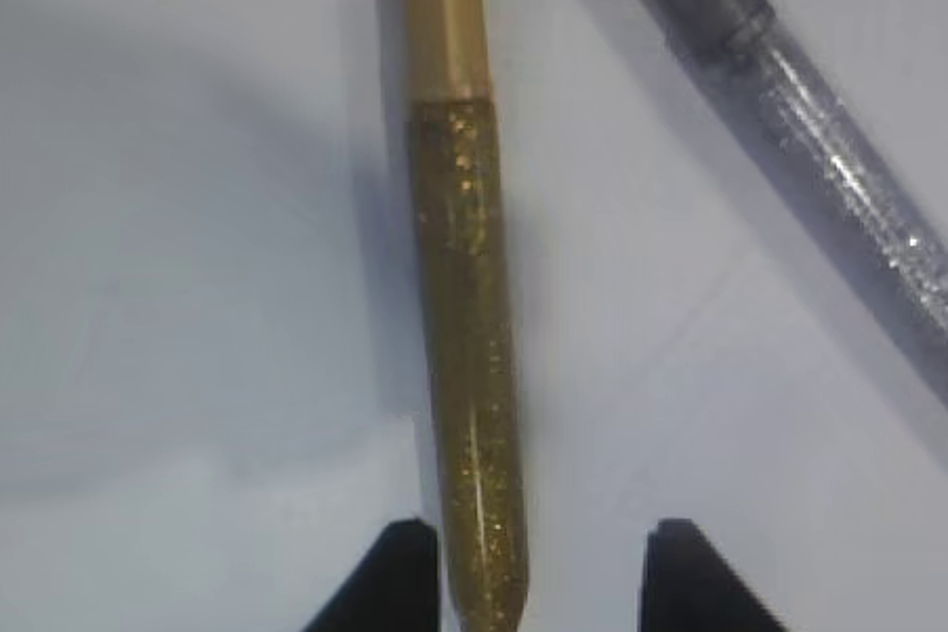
[request] If this camera image were flipped horizontally twice, which side of the silver glitter glue pen at (x=839, y=190) would the gold glitter glue pen at (x=467, y=276) be on: left or right?
Options: left | right
[reply] left
[request] From the camera, which is not to the right of the other, the gold glitter glue pen at (x=467, y=276) or the silver glitter glue pen at (x=839, y=190)?
Options: the gold glitter glue pen | the silver glitter glue pen
[reply] the gold glitter glue pen
